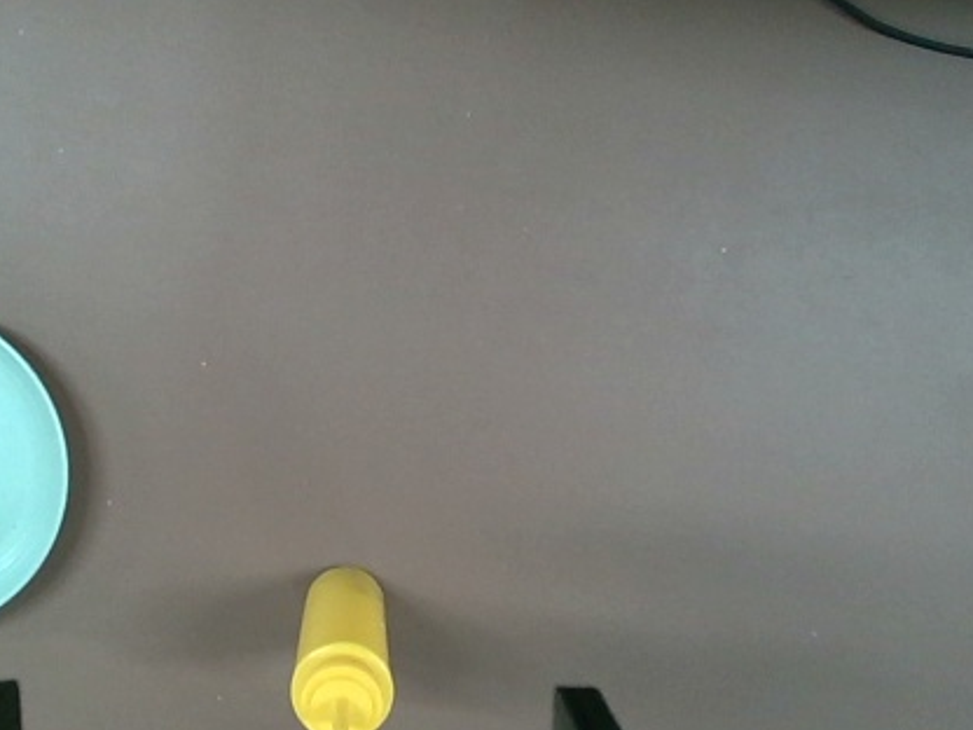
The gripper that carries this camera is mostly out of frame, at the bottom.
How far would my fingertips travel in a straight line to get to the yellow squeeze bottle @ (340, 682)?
260 millimetres

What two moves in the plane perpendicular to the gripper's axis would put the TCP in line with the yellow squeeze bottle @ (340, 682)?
right by 7 millimetres, down by 107 millimetres

